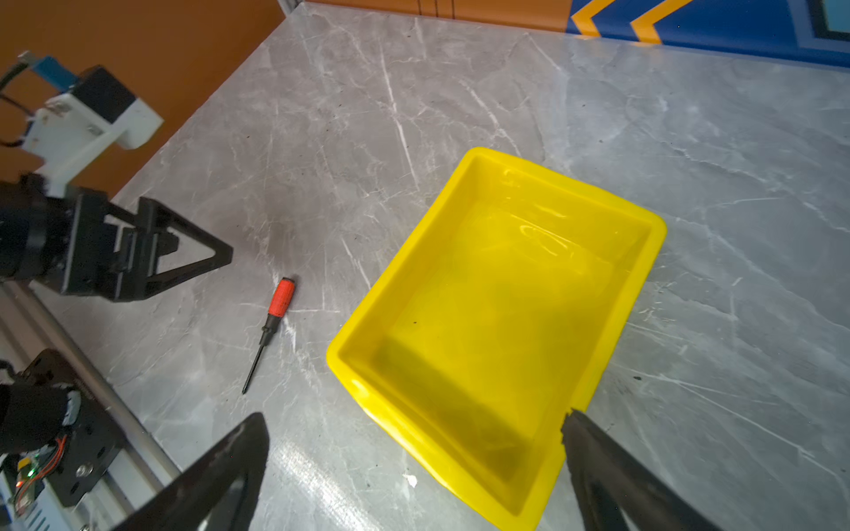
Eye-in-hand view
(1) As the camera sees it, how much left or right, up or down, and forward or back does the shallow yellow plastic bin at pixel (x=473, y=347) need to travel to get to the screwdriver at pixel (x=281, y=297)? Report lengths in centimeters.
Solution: left: 21.2 cm, up: 3.9 cm, forward: 5.4 cm
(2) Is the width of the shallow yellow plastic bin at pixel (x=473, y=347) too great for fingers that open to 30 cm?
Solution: no
